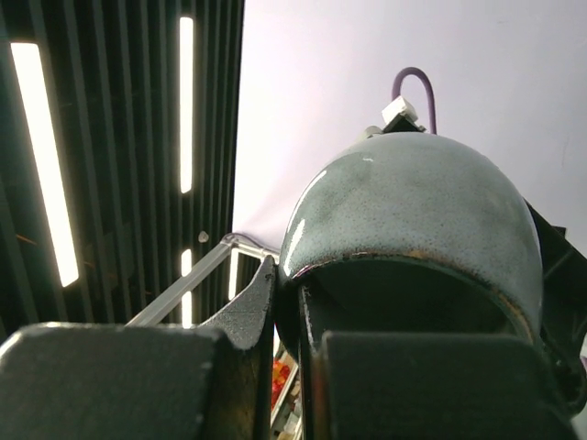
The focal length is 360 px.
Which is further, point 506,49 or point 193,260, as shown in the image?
point 193,260

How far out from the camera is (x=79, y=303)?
1.721m

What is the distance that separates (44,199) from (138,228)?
1.923ft

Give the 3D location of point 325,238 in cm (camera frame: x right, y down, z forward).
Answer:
(1.0, 0.6, 11.4)

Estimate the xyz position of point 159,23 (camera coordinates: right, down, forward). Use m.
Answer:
(-0.717, -1.038, 1.878)

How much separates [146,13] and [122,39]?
229 mm

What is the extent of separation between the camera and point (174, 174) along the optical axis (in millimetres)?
2251

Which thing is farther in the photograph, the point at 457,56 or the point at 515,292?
the point at 457,56

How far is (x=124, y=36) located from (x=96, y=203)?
797 mm

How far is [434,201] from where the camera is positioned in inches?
4.27

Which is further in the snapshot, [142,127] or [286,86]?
[142,127]

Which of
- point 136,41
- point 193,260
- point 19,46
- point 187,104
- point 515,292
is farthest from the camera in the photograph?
point 193,260

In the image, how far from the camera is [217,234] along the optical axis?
112.52 inches

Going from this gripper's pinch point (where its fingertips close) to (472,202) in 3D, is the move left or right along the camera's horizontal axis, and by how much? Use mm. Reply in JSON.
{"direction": "right", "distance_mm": 58}

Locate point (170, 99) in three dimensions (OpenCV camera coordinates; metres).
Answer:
(-0.731, -0.705, 2.093)

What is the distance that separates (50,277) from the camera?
1.550m

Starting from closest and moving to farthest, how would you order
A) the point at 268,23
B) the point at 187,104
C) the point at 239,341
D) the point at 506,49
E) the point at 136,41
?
the point at 239,341 → the point at 506,49 → the point at 268,23 → the point at 136,41 → the point at 187,104

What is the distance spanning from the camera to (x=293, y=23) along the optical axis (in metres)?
0.742

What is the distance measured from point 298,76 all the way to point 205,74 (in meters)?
1.756

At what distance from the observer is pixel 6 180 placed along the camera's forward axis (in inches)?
55.62

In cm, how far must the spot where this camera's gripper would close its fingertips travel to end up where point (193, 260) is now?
261.0

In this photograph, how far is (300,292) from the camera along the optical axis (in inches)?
4.19

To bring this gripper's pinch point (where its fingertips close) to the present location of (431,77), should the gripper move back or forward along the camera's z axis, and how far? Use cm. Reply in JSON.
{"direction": "forward", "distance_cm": 55.5}

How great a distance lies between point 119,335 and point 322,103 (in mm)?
808

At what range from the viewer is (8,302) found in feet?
4.802

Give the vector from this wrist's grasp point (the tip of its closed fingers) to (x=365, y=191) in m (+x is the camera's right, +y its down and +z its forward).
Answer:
(0.025, -0.027, -0.034)

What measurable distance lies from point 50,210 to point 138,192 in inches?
22.78
